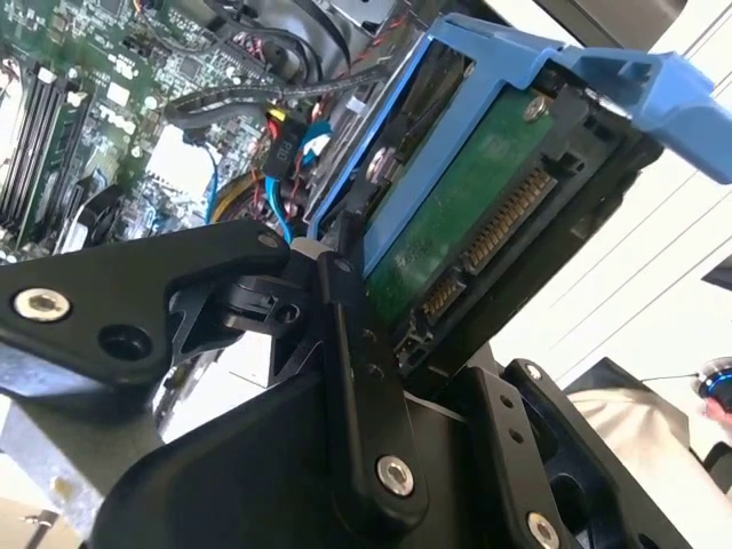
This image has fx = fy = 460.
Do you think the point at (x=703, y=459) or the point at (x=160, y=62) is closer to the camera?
the point at (x=160, y=62)
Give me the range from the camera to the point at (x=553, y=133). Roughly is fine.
9cm
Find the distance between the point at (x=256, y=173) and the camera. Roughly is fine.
30cm
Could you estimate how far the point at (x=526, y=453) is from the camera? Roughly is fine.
9cm
